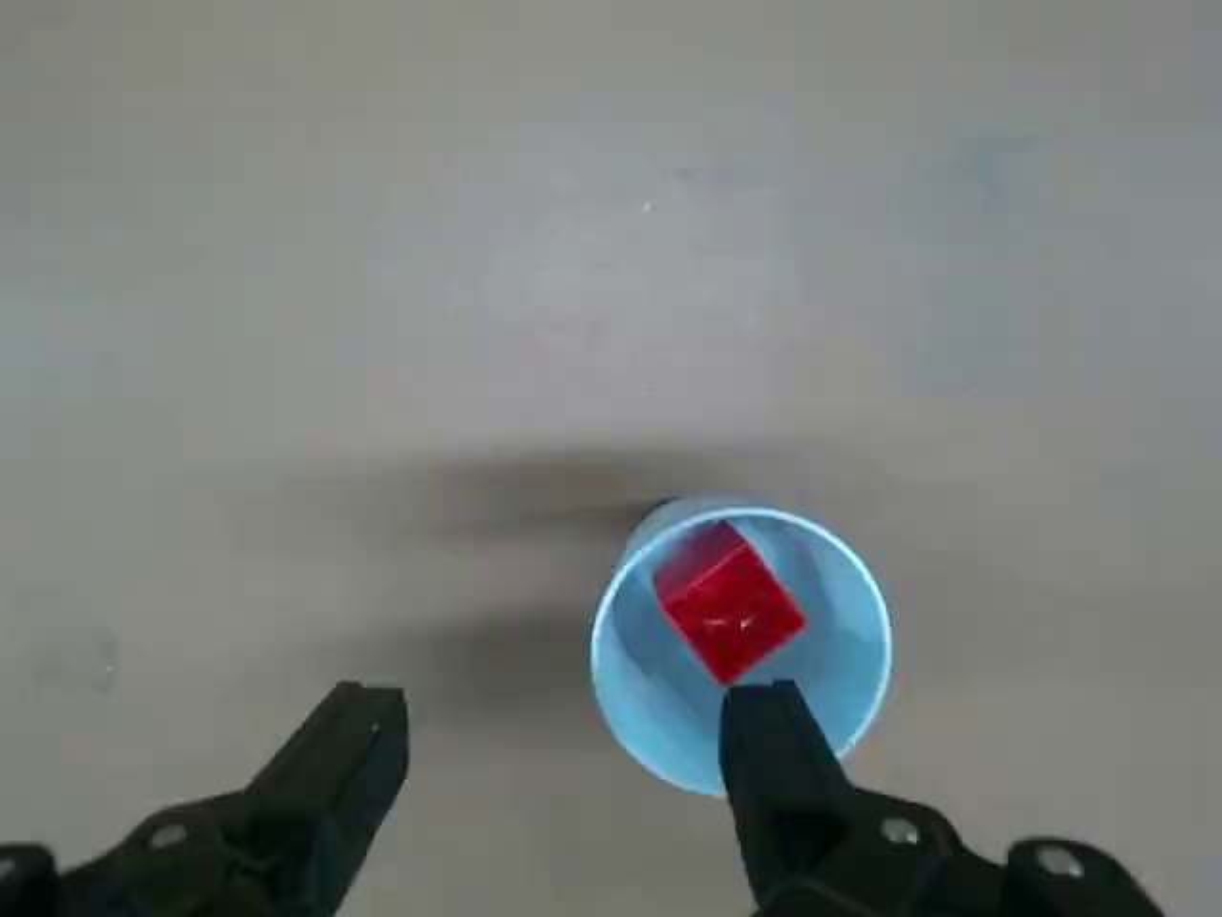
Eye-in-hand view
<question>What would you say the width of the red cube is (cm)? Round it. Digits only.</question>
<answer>3</answer>
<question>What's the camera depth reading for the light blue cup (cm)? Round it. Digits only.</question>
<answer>22</answer>
